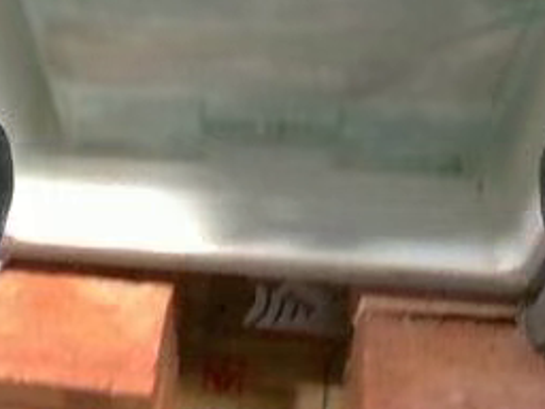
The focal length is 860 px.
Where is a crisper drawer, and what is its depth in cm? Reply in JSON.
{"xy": [273, 24], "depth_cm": 58.2}
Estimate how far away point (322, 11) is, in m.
0.57
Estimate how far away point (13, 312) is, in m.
0.67
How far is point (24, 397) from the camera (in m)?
0.66
